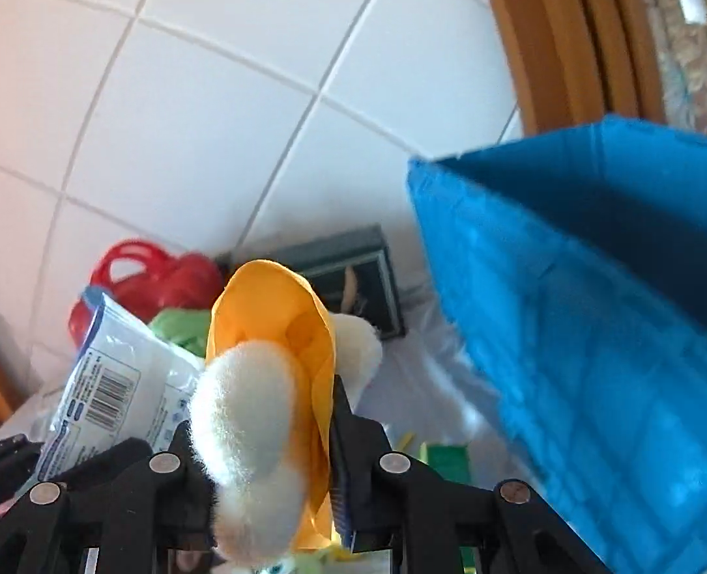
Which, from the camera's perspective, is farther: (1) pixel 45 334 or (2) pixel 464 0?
(1) pixel 45 334

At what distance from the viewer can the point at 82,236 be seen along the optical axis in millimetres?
728

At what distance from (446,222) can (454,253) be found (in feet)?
0.12

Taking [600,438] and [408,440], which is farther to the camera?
[408,440]

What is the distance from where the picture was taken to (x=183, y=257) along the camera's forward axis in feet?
2.10

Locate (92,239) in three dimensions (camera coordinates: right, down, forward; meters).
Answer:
(-0.561, -0.105, 0.737)

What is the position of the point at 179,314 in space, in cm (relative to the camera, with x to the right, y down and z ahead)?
(-26.1, 4.2, 56.8)

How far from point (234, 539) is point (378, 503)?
0.03 meters

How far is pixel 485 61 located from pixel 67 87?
2.978 ft

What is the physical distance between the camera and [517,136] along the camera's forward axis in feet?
2.83

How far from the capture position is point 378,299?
0.66 metres

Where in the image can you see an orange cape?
(264, 305)

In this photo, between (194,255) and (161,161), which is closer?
(194,255)

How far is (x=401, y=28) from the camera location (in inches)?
28.07

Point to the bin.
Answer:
(633, 332)

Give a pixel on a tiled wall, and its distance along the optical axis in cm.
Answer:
(223, 32), 64.2 cm

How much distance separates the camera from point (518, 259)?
282 mm

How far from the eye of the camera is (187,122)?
2.289 ft

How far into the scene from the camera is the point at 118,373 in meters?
0.16

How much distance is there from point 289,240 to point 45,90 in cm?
63.9
